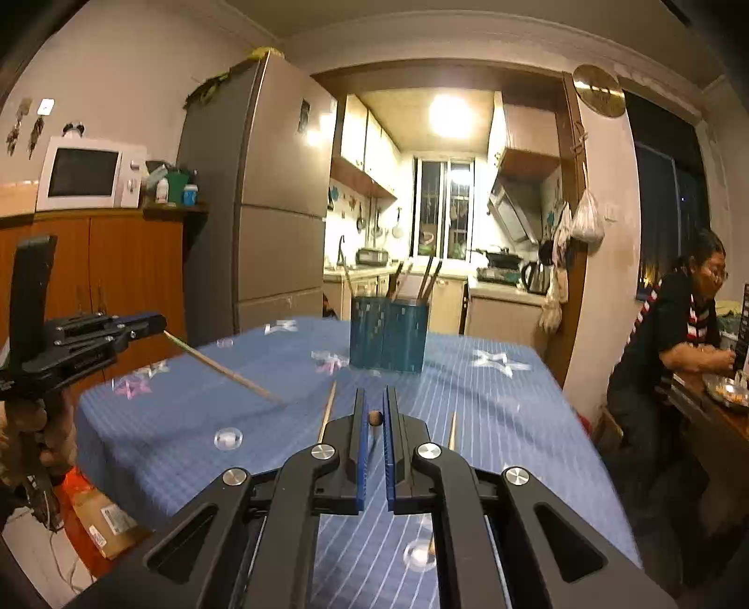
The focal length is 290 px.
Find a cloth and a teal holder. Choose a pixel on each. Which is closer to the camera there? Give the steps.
Cloth: at (164, 422), depth ≈ 29.9 cm
Teal holder: at (389, 335), depth ≈ 53.1 cm
Compare the depths: 29.9 < 53.1
Answer: cloth
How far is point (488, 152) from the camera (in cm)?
286.8
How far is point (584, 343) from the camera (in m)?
1.167
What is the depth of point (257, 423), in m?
0.343
